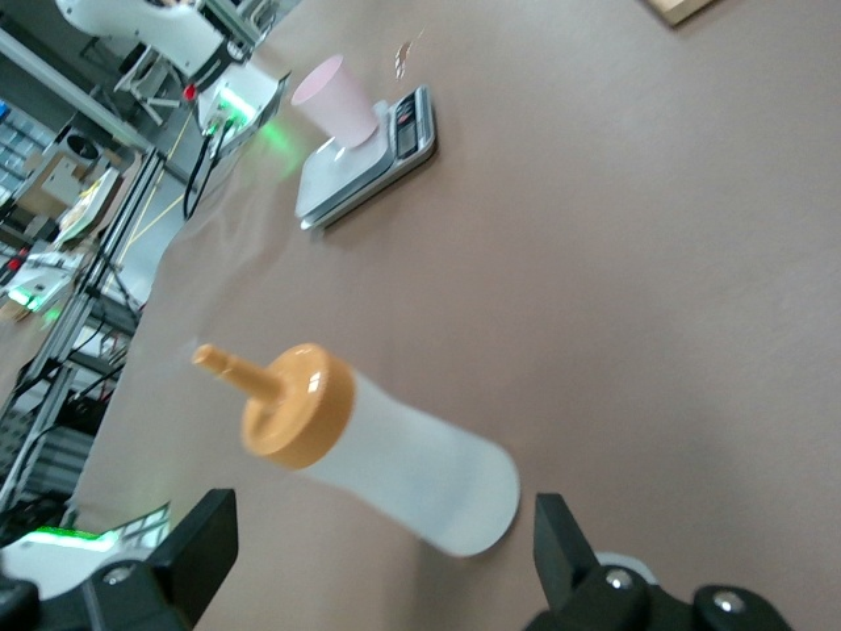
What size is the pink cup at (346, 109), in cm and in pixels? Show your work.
Actual span ≈ 10.1 cm
Opposite edges: (310, 73), (371, 134)
Span in the image = √((371 - 310)² + (134 - 73)²) = 86 px
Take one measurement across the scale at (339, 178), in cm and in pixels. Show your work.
Actual span ≈ 19.8 cm
Opposite edges: (297, 200), (431, 112)
Span in the image = √((431 - 297)² + (200 - 112)²) = 160 px
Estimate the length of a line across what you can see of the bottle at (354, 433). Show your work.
Actual span ≈ 4.9 cm
Opposite edges: (329, 483), (379, 388)
Span in the image = √((379 - 329)² + (483 - 388)²) = 107 px
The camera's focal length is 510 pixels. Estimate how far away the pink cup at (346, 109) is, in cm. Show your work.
Distance = focal length × actual span / span in the image = 510 × 10.1 / 86 = 59.9 cm
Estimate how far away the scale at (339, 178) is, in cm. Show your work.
Distance = focal length × actual span / span in the image = 510 × 19.8 / 160 = 63.1 cm
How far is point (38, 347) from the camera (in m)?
1.346
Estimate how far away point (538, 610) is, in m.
0.261
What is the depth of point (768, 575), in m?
0.214
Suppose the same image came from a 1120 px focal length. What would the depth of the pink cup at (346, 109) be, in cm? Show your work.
Distance = focal length × actual span / span in the image = 1120 × 10.1 / 86 = 131.5 cm
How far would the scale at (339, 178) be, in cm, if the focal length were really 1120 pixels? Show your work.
Distance = focal length × actual span / span in the image = 1120 × 19.8 / 160 = 138.6 cm
